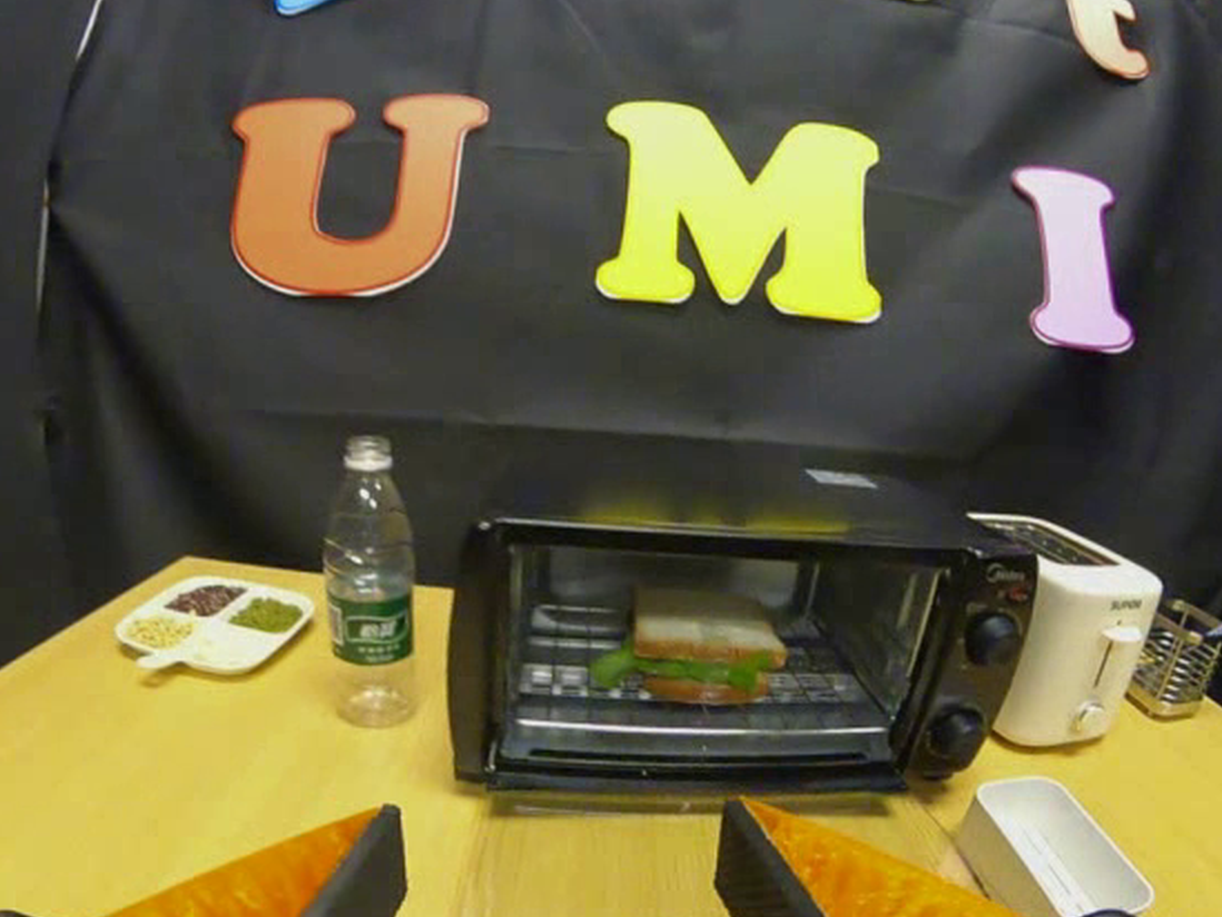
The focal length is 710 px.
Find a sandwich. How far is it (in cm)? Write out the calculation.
Pixel: (708, 651)
Edges: (631, 639), (784, 656)
Apparent span = sqrt((784 - 631)^2 + (656 - 639)^2) = 154 px
Physical span ≈ 10.1 cm
Distance from the camera = focal length * physical span / apparent span = 710 * 10.1 / 154 = 46.6 cm
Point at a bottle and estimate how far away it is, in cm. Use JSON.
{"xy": [372, 546], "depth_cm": 44.7}
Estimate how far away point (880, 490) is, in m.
0.505
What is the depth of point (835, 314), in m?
0.788
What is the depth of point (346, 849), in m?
0.119
